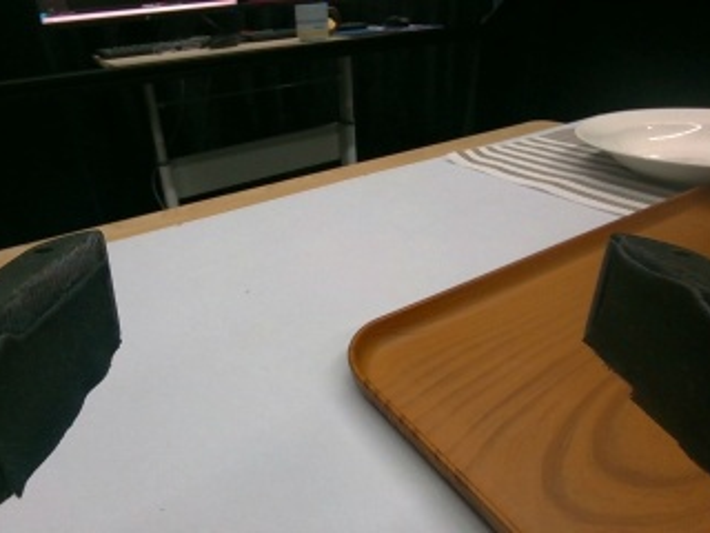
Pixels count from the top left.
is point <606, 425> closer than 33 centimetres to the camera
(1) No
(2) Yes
(2)
